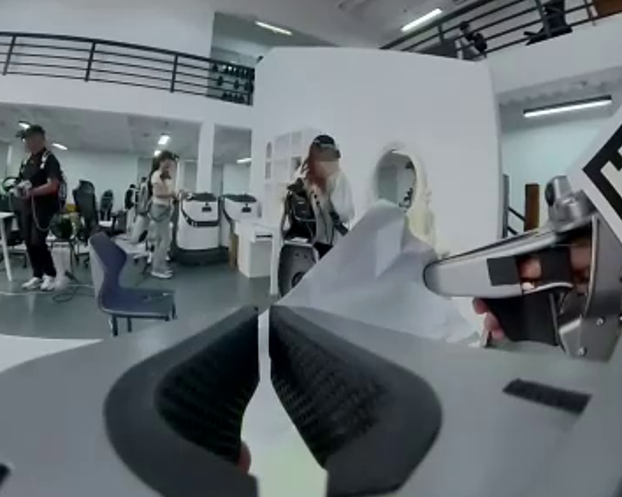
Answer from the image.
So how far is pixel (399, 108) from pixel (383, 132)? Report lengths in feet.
About 1.0 feet.
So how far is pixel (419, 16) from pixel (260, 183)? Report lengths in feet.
About 23.0 feet.
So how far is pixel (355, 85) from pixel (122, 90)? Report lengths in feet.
About 13.3 feet.
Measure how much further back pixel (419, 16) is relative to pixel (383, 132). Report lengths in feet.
About 10.7 feet.
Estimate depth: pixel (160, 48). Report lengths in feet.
About 11.9 feet.
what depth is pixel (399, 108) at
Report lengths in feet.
About 7.7 feet.
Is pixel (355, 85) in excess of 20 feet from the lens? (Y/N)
N.
